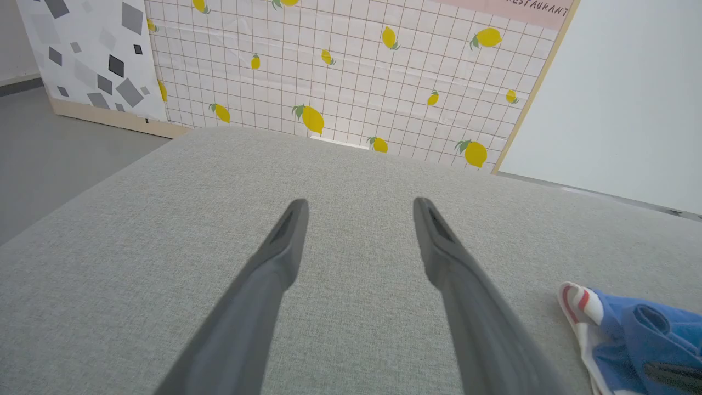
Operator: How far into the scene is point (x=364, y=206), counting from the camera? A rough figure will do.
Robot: 30cm
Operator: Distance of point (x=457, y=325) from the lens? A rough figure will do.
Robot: 7cm
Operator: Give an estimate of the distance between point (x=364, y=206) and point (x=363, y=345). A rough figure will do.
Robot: 15cm
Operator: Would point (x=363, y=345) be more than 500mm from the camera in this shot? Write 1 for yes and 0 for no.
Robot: 0
